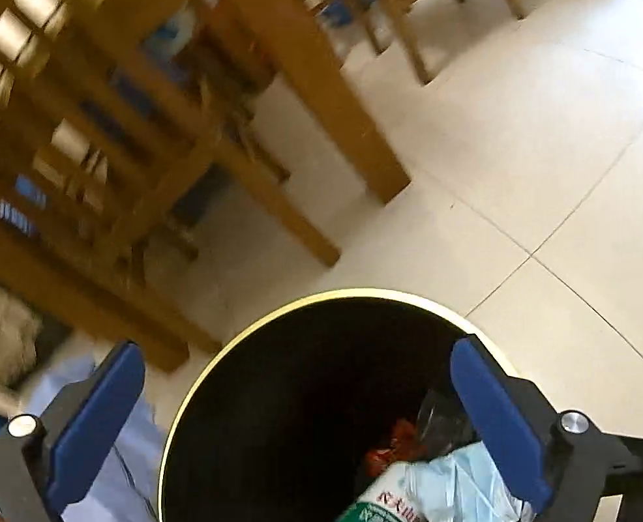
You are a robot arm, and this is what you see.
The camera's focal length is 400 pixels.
- What's the camera depth reading for the white tile floor seen at <619, 201>?
- 0.579 m
- Depth to pixel <75, 317>, please.
- 0.784 m
- Find the depth of pixel <255, 308>.
- 0.963 m
- Now find how far pixel <107, 324> is from pixel <255, 308>.
- 0.359 m
- What's the depth of pixel <609, 89> in this frame?
- 0.691 m
- Estimate how far from the lens pixel <107, 324> is.
- 0.832 m
